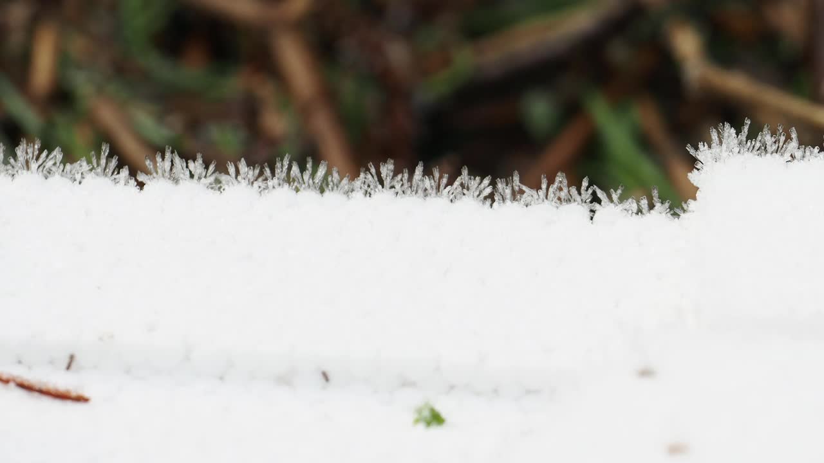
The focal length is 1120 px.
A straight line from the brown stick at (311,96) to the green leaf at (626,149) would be 4.6 cm long.
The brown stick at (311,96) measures 0.5 cm across.
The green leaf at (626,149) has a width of 0.6 cm.
